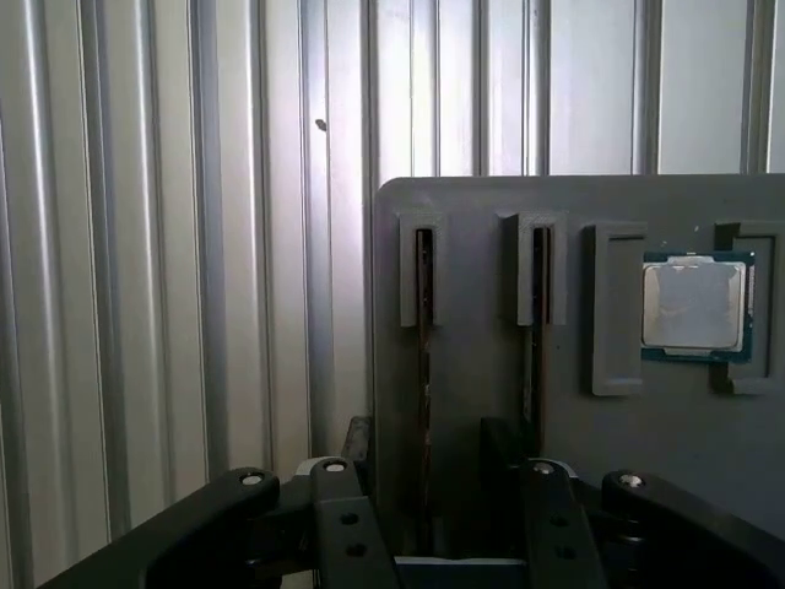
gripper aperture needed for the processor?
Just about 34mm.

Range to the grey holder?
The grey holder sits about 166mm away.

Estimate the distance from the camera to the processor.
That's 161mm.

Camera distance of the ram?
About 160mm from the camera.

